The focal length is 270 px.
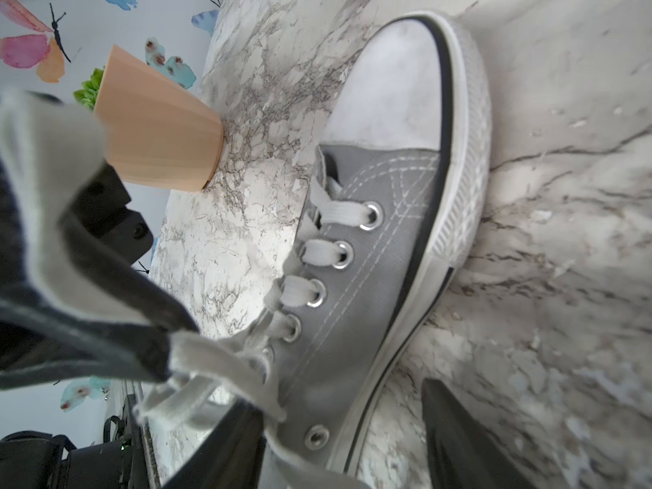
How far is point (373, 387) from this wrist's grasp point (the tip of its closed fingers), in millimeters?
25

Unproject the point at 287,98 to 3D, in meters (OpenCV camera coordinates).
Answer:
(-0.035, -0.126, 0.253)

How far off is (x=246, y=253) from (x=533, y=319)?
0.722 ft

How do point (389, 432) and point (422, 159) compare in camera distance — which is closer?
point (422, 159)

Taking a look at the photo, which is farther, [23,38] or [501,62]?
[23,38]

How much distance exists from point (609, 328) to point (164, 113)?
38.3 cm

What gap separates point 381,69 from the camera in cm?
10.1

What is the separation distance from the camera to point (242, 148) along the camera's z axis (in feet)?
1.020

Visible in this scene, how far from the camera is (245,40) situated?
379 millimetres

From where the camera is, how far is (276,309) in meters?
0.106

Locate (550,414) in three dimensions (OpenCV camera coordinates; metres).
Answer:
(0.069, 0.049, 0.081)

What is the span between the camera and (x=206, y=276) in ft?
1.050

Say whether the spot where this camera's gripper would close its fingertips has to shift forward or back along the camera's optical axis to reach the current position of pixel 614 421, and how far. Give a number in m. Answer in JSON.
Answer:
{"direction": "back", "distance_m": 0.024}

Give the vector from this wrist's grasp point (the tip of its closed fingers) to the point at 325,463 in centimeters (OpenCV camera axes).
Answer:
(-0.5, 2.6, 0.7)

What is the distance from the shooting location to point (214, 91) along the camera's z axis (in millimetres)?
447

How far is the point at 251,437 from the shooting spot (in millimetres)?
82

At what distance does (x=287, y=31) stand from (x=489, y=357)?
317 millimetres

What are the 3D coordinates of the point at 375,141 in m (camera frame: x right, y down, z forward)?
(0.018, -0.034, 0.096)

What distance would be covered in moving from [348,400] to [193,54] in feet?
2.327

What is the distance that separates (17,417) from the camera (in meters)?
0.552

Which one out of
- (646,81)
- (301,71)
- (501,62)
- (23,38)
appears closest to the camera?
(646,81)

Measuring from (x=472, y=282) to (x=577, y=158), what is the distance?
0.169ft

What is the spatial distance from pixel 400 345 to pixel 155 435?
0.385 meters

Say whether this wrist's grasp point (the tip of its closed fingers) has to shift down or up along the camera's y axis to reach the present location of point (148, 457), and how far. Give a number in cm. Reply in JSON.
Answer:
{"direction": "down", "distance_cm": 19.4}

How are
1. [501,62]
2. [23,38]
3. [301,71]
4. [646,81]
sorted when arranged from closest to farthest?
1. [646,81]
2. [501,62]
3. [301,71]
4. [23,38]

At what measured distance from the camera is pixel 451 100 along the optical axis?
0.088 m

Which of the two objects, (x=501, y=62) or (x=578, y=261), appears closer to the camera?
(x=578, y=261)
